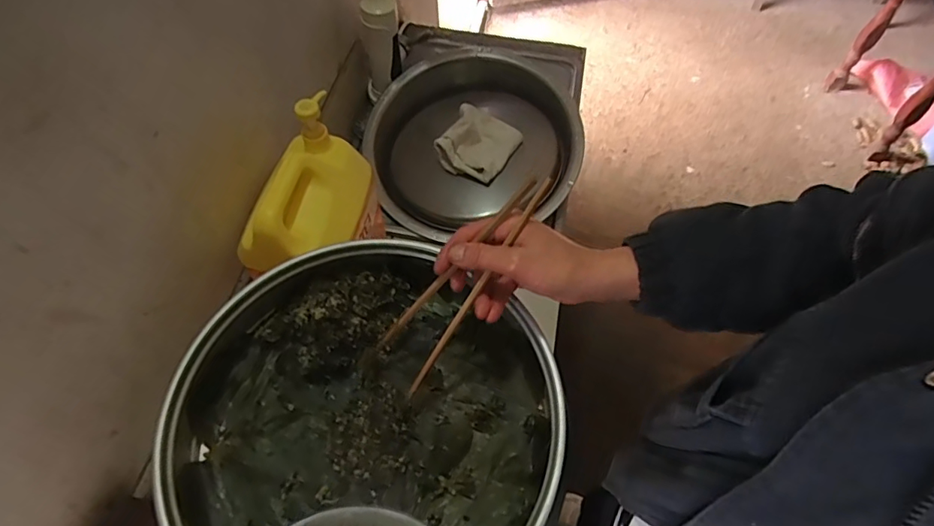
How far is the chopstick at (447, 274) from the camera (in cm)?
45.3
